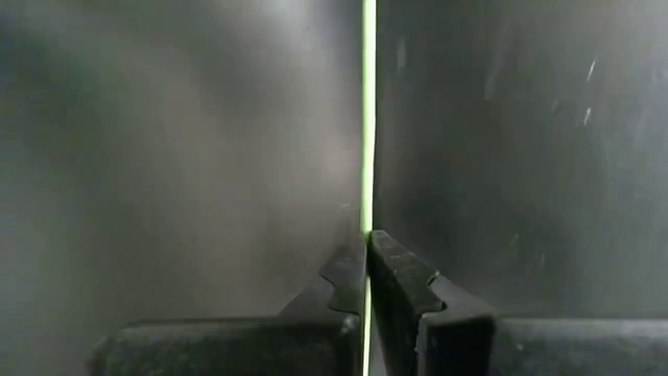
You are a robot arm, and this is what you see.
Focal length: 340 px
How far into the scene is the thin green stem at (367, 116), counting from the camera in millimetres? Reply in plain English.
The thin green stem at (367, 116) appears at a camera distance of 118 millimetres.

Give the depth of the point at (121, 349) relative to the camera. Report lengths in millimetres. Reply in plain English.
In camera coordinates, the point at (121, 349) has a depth of 35 millimetres.

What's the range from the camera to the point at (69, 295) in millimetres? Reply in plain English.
Seen from the camera, the point at (69, 295) lies at a depth of 135 millimetres.

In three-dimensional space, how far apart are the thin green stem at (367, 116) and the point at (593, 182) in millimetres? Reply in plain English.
Taking depth into account, the thin green stem at (367, 116) and the point at (593, 182) are 76 millimetres apart.

